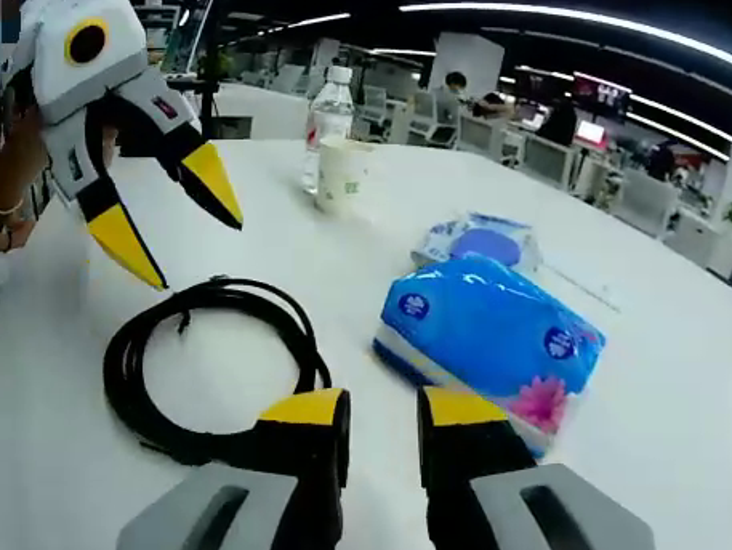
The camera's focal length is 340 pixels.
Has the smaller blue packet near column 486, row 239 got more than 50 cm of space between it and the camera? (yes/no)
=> no
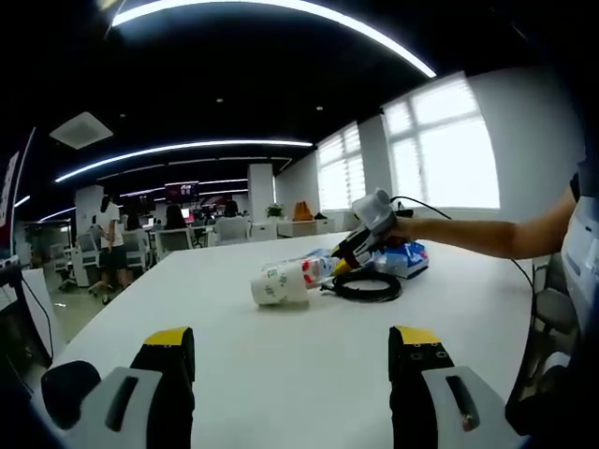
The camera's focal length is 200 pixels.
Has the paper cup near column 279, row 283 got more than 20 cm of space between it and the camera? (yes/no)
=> yes
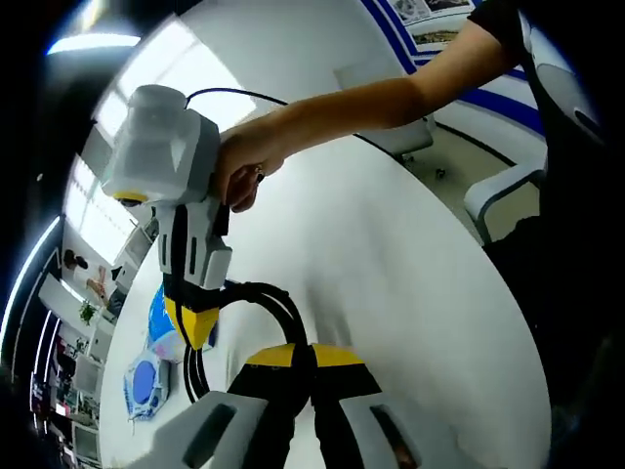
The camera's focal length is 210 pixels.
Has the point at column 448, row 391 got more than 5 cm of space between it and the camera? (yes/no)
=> yes
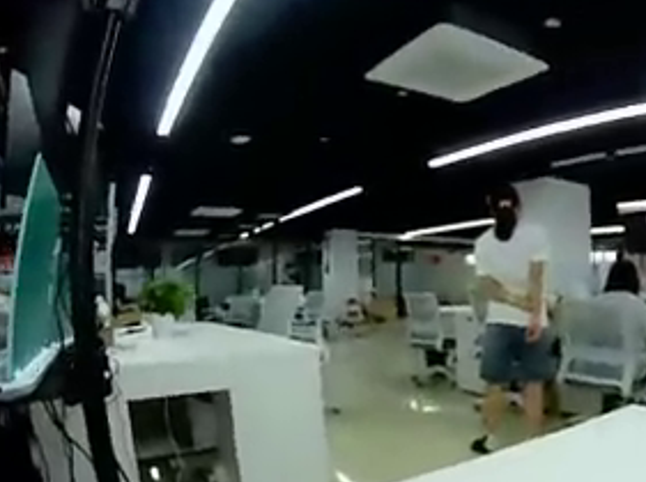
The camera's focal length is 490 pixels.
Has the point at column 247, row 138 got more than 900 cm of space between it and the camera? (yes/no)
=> no
